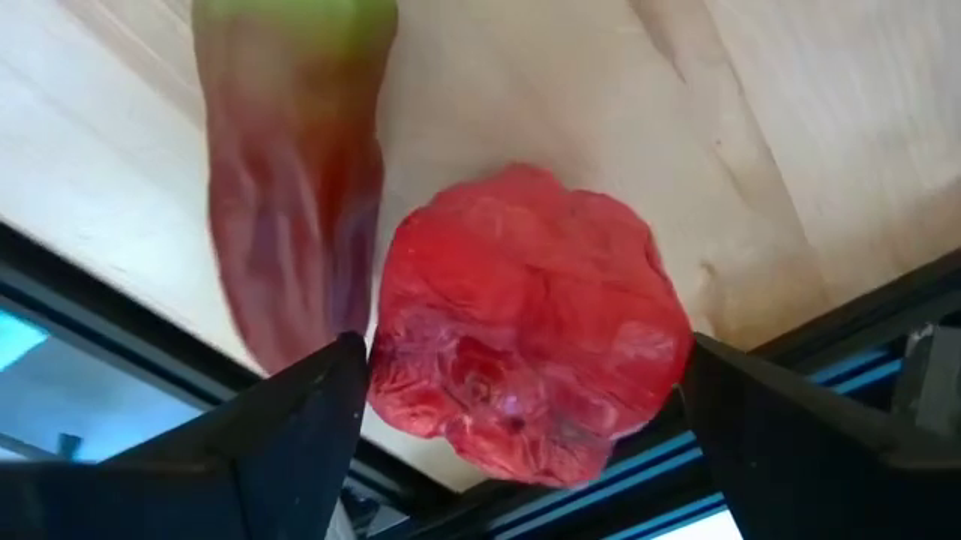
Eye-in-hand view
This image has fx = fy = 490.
### fingertips to the red pepper at <292, 53> under 6.3 inches? Format: JSON
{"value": true}

